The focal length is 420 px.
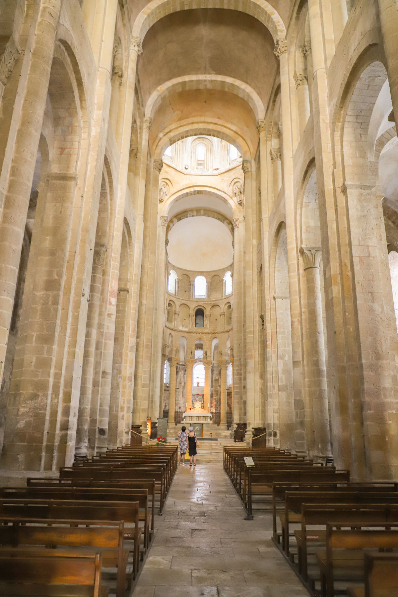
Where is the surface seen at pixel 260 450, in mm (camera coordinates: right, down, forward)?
(1795, 4414, 12102)

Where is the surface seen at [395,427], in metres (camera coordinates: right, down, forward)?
(3.85, 2.54, 8.19)

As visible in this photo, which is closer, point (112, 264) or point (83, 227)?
point (83, 227)

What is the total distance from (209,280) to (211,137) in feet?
46.7

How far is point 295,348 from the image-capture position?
13.7 metres

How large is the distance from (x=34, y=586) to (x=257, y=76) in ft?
72.7

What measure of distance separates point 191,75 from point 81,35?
13.3m

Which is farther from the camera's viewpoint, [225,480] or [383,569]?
[225,480]

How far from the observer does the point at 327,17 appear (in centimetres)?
1145

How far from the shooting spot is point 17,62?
648cm

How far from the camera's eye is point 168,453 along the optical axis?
34.2 ft

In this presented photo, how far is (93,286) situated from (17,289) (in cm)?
451

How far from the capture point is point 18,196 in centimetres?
623

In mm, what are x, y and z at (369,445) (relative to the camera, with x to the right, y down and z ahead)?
(3316, 2853, 8086)

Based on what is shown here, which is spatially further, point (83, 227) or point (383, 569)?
point (83, 227)

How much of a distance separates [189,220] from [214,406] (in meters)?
17.8

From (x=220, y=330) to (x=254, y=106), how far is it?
23137 millimetres

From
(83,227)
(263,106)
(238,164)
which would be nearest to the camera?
(83,227)

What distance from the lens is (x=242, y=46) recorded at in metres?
19.9

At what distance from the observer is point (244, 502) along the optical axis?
750 centimetres

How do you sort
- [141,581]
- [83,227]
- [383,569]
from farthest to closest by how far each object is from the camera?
[83,227]
[141,581]
[383,569]

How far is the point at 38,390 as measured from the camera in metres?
8.40

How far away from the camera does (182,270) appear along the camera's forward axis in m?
43.1
